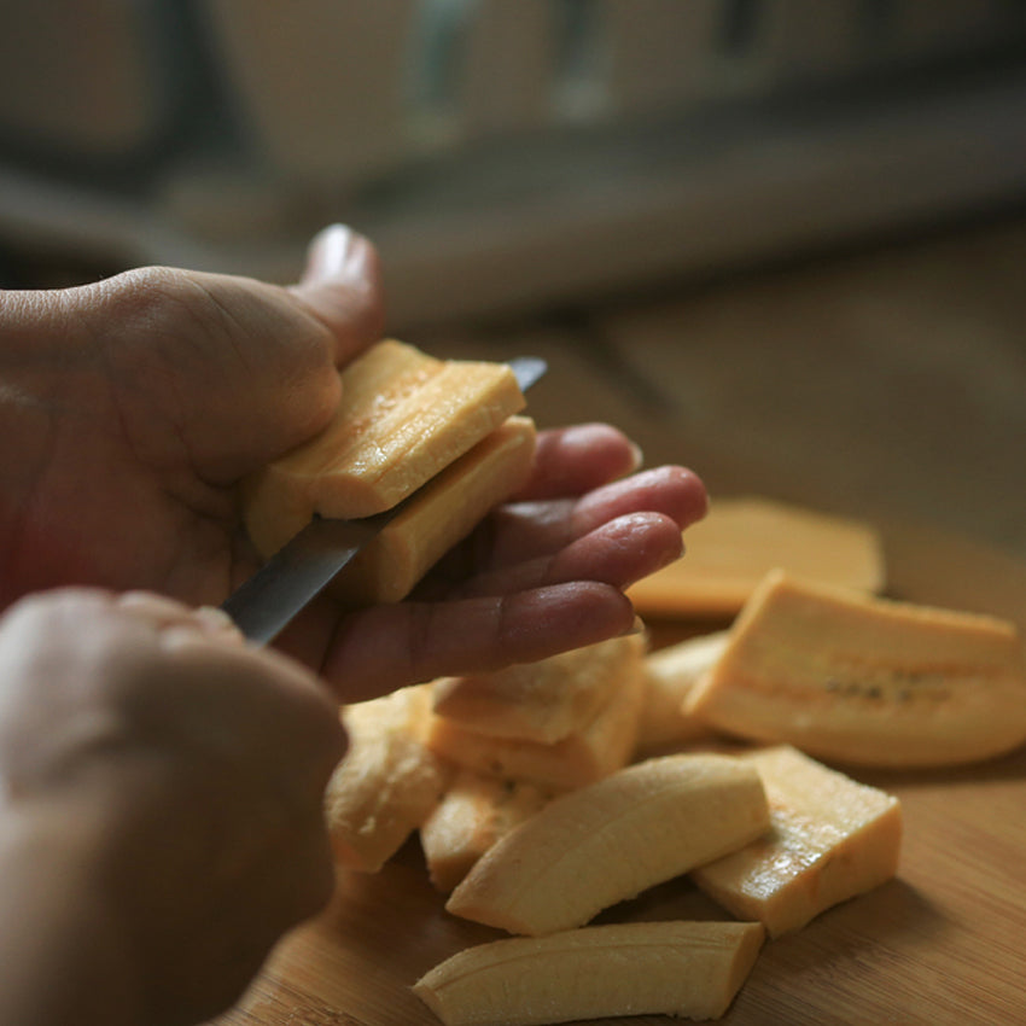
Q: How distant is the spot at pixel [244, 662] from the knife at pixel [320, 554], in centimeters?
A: 7.7 cm.
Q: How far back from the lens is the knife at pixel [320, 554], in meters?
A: 0.392 m.
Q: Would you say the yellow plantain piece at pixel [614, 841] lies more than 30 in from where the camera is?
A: No.
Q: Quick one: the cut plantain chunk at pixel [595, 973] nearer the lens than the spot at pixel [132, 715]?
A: No.
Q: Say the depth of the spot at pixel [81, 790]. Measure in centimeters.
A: 30.5 cm.
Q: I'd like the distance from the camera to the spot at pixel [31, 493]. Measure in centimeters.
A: 40.9 cm.
